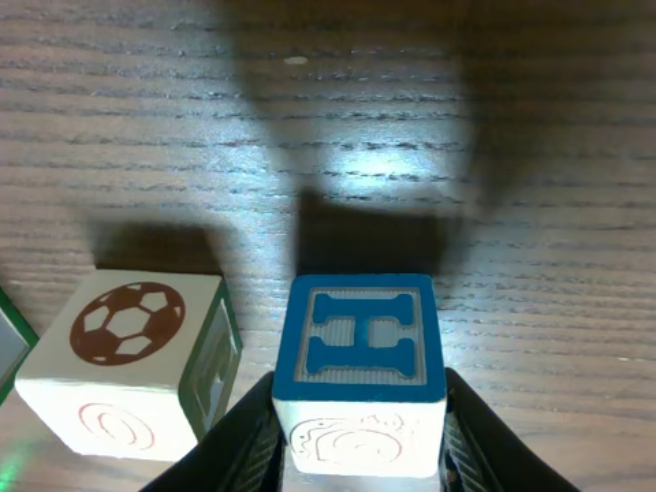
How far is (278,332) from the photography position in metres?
0.11

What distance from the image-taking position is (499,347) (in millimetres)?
107

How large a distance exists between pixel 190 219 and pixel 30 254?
41 mm

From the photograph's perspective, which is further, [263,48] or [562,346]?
[562,346]

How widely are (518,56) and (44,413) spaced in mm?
105

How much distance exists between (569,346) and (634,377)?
2.4 cm

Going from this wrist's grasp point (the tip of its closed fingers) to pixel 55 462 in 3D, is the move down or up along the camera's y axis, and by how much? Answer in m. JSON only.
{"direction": "down", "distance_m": 0.054}

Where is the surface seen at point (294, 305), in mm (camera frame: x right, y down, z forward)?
(-7, 12, 89)

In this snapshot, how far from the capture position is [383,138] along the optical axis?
0.243 ft

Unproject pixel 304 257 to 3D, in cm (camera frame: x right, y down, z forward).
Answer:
(-0.5, 0.2, 9.4)

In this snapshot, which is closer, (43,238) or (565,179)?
(565,179)

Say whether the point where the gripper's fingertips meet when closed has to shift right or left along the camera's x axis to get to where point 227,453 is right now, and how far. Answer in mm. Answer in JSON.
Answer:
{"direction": "left", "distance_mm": 19}

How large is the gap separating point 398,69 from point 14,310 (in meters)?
0.11

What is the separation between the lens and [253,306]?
0.349 feet

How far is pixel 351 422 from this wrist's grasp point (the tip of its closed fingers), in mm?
18

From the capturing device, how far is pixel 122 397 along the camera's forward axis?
8.2cm

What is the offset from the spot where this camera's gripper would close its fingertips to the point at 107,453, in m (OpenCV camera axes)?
(-0.052, 0.010, 0.002)

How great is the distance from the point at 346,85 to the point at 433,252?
38 mm

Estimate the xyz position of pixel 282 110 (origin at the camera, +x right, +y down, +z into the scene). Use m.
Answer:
(-0.007, -0.022, 0.073)

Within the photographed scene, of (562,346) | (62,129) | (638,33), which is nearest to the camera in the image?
(638,33)

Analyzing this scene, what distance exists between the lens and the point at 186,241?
9.5 cm

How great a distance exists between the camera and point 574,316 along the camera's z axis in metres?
0.10

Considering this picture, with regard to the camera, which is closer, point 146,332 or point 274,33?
point 274,33

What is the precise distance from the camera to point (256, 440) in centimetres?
6.9

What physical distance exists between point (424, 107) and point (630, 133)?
34 millimetres

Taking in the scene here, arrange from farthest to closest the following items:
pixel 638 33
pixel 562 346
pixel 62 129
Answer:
pixel 562 346 → pixel 62 129 → pixel 638 33

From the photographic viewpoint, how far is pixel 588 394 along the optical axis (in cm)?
11.7
